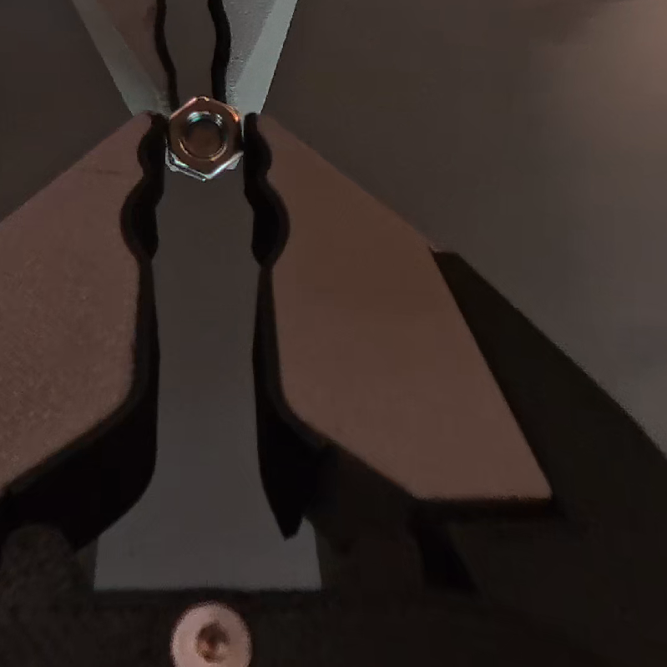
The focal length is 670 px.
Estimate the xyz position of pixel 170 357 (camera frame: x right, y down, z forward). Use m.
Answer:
(-0.062, 0.008, 0.248)

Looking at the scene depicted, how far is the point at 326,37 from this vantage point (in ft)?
0.832

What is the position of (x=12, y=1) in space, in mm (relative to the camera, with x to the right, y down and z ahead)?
(-120, -123, 215)

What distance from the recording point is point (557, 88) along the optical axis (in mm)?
285

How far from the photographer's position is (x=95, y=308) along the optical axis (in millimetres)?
83

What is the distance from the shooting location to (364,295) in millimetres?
92

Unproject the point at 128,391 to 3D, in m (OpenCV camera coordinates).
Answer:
(-0.023, 0.006, 0.074)

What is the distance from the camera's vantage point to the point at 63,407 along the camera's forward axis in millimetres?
72

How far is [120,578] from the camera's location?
250mm

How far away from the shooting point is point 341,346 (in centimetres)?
8.5

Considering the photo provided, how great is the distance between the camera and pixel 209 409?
254mm

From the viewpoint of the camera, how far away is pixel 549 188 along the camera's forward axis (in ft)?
0.943
